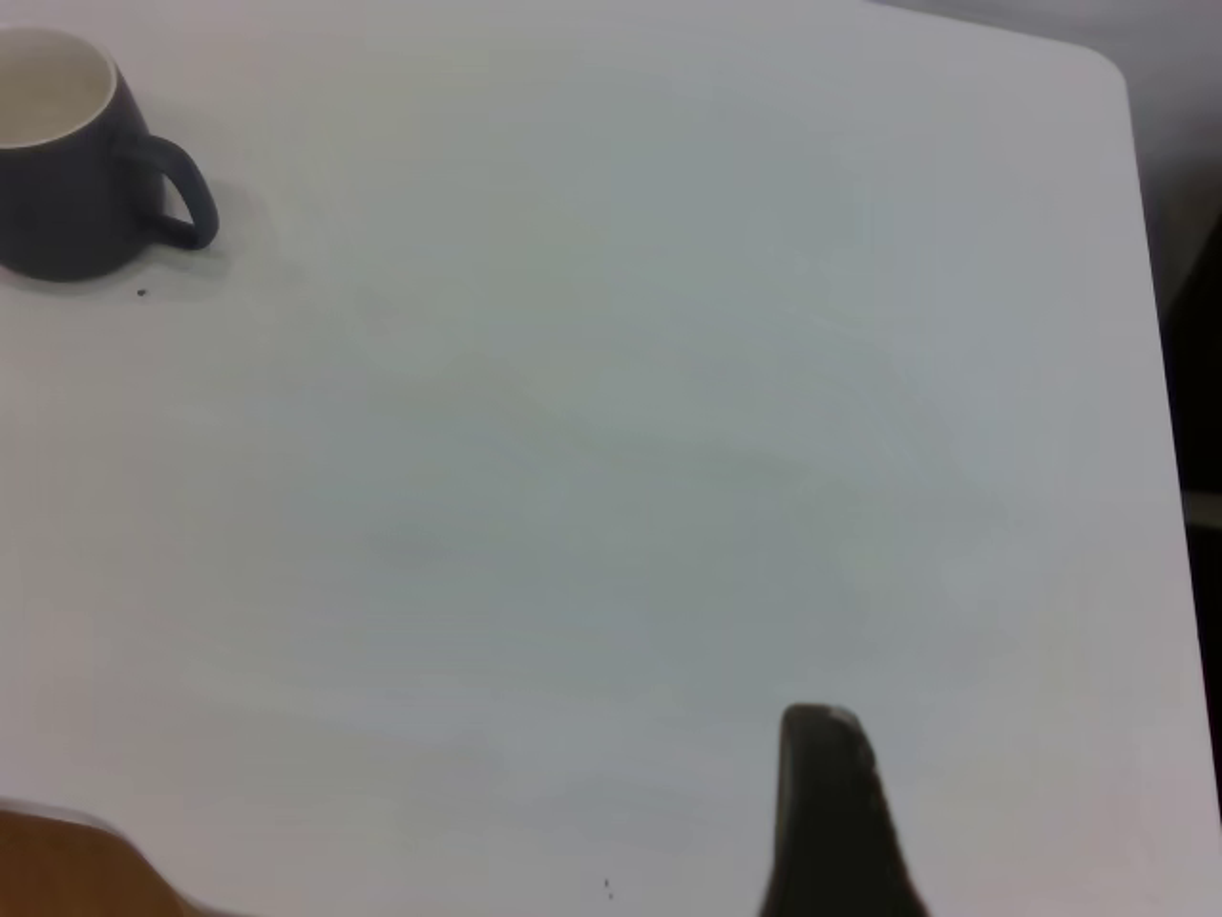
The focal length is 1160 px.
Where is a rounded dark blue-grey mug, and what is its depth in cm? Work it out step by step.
Pixel: (83, 167)
Endpoints: (108, 54), (108, 272)
Apparent size = 272 - 54 = 218 px
True size ≈ 10.1 cm
Distance = focal length · true size / apparent size = 1160 · 10.1 / 218 = 53.7 cm
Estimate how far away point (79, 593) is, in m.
0.488
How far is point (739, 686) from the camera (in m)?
0.497
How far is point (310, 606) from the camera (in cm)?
49.6
